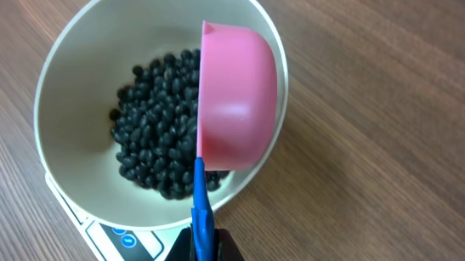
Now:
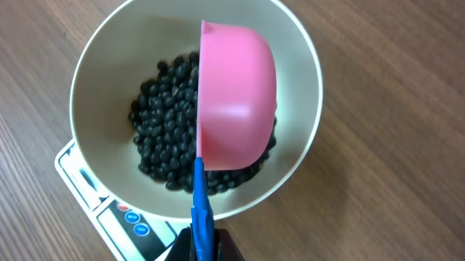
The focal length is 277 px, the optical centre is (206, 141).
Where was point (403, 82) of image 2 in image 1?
[402, 60]
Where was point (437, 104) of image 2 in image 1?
[445, 82]
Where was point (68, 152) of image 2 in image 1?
hidden
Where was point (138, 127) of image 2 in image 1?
[116, 134]
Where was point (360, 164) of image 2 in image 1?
[360, 156]
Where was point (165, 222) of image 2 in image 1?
[151, 232]
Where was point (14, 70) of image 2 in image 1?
[10, 91]
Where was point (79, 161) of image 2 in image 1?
hidden
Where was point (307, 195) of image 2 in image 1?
[302, 195]
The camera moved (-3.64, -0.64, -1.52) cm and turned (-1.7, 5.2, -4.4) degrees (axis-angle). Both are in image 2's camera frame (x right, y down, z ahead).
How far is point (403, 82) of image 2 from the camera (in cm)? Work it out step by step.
Match in image 1: (402, 60)
Lens distortion: small
With the camera's turn undone = (402, 60) rotated by (1.7, -5.2, 4.4) degrees = (373, 70)
Shift in x = 373 - 403 = -30 px
Pixels from centre = 373 - 206 = 167 px
Depth = (focal length * move right - pixels from centre * move ahead) / shift = (277 * (-3.64) - 167 * (-1.52)) / (-30) = (-1008.28 - (-253.84)) / (-30) = -754.44 / (-30) = 25.1 cm
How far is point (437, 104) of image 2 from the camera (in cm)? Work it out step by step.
Match in image 1: (445, 82)
Lens distortion: small
With the camera's turn undone = (445, 82) rotated by (1.7, -5.2, 4.4) degrees = (409, 94)
Shift in x = 409 - 437 = -28 px
Pixels from centre = 409 - 206 = 203 px
Depth = (focal length * move right - pixels from centre * move ahead) / shift = (277 * (-3.64) - 203 * (-1.52)) / (-28) = (-1008.28 - (-308.56)) / (-28) = -699.72 / (-28) = 25.0 cm
